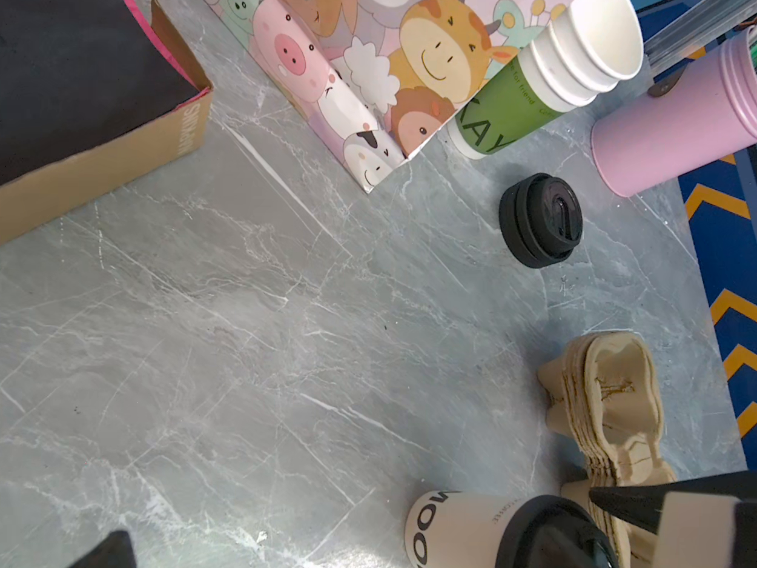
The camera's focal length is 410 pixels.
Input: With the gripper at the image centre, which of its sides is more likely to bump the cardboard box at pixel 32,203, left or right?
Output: left
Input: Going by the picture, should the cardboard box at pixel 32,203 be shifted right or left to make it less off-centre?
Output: right
